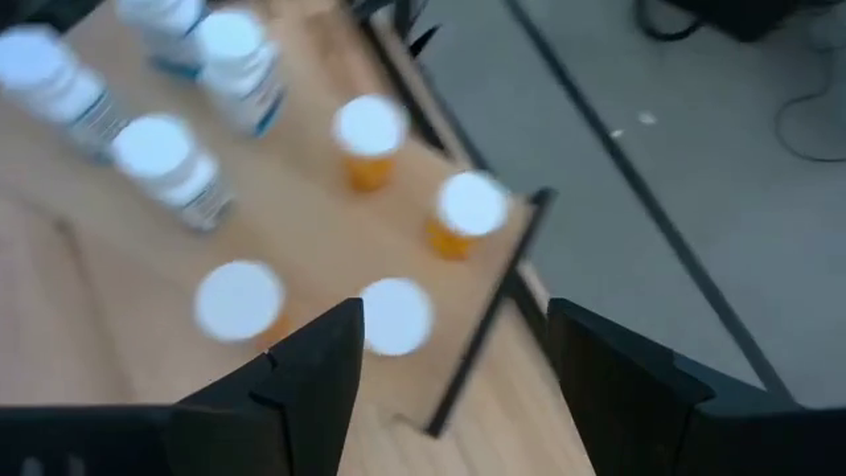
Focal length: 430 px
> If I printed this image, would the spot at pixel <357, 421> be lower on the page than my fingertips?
Yep.
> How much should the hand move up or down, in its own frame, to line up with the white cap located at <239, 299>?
Down: 0.057 metres.
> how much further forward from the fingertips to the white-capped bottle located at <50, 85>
0.167 metres.
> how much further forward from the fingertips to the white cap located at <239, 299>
0.113 metres.
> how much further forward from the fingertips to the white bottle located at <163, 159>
0.143 metres.
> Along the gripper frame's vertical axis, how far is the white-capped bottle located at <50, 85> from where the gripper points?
Up: 0.053 metres.
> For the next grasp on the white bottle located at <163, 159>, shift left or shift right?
Left.
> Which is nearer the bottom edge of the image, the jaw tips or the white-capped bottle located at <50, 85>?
The jaw tips.
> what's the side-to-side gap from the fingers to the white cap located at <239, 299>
Left: 0.110 metres.
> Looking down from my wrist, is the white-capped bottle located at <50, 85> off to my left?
Yep.
